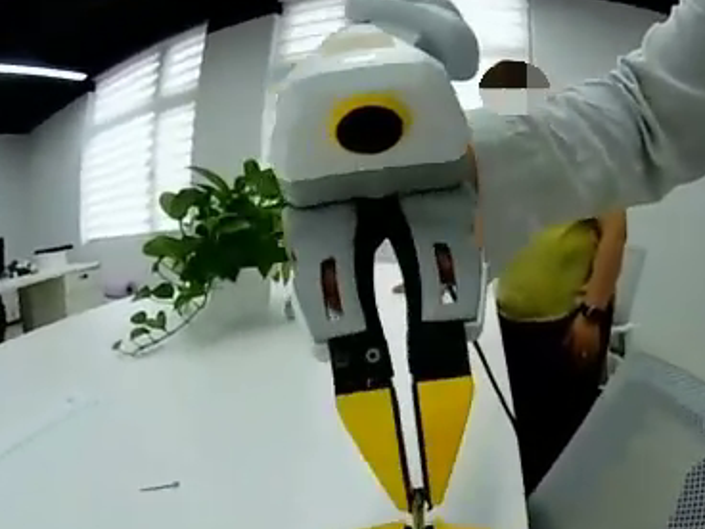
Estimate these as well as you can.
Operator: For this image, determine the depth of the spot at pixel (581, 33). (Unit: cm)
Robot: 194.0 cm.
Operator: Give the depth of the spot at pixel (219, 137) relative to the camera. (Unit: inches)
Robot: 109.5 in.
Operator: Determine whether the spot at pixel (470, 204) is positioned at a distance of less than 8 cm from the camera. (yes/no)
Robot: No.
